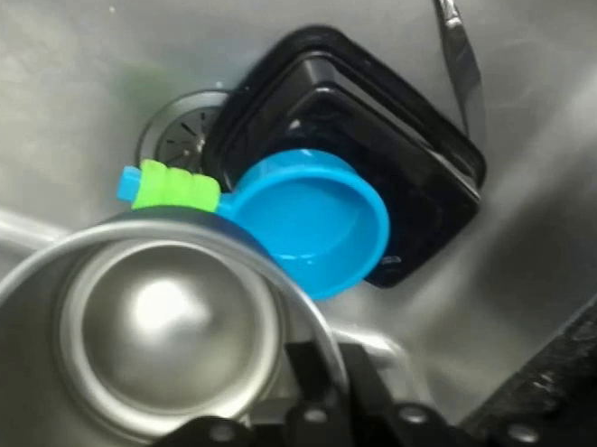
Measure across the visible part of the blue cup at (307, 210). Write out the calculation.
Real span ≈ 11.6 cm
Edge pixels: (255, 164), (372, 269)
Span in the image = sqrt((372 - 255)^2 + (269 - 164)^2) = 157 px
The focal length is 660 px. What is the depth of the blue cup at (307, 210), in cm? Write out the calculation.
Depth = focal length * real span / span in the image = 660 * 11.6 / 157 = 48.8 cm
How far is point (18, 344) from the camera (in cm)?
18.7
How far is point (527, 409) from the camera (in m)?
0.548
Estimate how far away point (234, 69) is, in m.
0.463
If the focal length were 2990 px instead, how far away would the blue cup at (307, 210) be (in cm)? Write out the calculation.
Depth = focal length * real span / span in the image = 2990 * 11.6 / 157 = 220.9 cm
